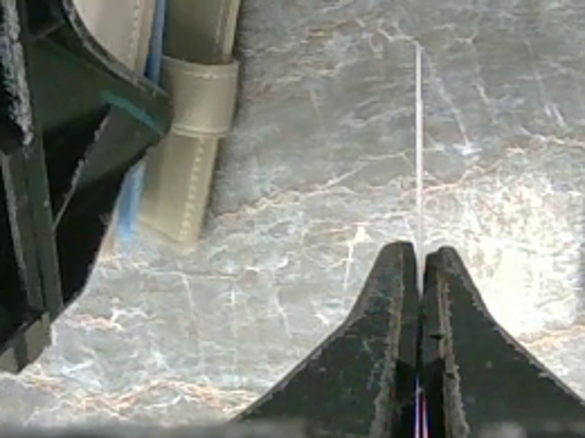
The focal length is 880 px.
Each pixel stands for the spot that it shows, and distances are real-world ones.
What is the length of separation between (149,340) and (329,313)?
2.82 inches

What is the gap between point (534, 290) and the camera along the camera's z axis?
0.226 metres

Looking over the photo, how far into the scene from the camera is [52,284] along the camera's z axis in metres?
0.190

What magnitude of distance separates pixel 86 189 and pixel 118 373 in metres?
0.113

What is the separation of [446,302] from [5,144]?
3.56 inches

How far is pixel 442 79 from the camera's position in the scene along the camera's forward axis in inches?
8.97

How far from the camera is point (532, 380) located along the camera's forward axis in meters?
0.089

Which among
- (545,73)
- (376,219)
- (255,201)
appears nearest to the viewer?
(545,73)

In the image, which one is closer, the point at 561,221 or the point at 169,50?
the point at 561,221

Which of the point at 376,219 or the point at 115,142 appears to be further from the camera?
the point at 376,219

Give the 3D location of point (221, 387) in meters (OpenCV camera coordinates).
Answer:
(-0.022, 0.053, 0.292)

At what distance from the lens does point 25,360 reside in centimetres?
18.6

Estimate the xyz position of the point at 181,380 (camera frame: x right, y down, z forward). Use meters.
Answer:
(-0.035, 0.052, 0.300)

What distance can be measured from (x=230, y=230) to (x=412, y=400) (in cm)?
19.2

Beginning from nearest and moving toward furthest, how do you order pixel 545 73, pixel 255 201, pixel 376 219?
pixel 545 73 < pixel 376 219 < pixel 255 201

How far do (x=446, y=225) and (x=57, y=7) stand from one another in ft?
0.375

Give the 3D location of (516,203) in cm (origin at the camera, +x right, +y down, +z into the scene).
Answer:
(5.8, -0.4, 22.3)

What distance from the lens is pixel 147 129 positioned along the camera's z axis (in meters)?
0.238

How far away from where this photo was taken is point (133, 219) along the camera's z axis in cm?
28.3

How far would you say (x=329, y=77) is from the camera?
0.246 metres

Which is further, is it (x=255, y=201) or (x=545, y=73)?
(x=255, y=201)

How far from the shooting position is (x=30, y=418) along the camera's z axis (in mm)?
345

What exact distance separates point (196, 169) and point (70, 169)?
0.061 metres
